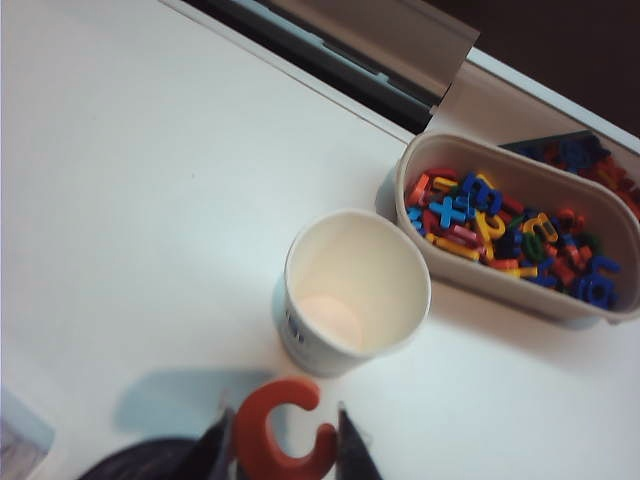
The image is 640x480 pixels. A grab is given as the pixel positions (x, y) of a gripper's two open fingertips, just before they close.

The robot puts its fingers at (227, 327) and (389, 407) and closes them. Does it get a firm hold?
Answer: No

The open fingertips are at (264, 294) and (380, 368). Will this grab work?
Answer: Yes

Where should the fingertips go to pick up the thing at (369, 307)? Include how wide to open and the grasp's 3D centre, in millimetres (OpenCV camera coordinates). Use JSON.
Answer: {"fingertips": [[263, 289], [382, 373]], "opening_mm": 90, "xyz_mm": [-3, 58, 284]}

